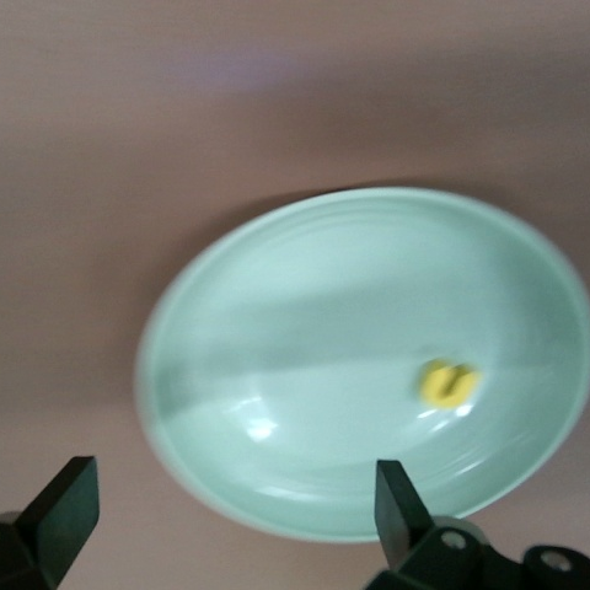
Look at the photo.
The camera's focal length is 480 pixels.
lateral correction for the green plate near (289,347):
Right.
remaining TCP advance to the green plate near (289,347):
0.064m.
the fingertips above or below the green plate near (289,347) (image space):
Below.
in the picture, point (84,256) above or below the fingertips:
Above.
